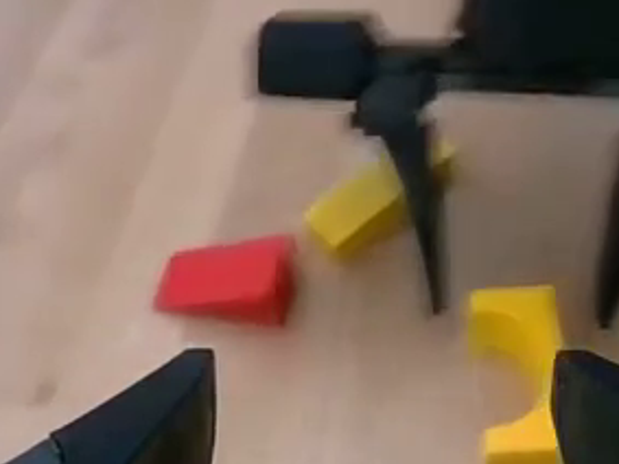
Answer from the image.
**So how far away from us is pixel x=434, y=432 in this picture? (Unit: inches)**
10.0

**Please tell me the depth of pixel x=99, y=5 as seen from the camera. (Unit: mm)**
440

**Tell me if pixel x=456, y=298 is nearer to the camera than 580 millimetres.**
yes

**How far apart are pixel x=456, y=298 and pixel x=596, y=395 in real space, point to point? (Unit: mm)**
199

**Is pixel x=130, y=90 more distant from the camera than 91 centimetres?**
no

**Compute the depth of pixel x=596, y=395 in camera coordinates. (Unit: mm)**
89

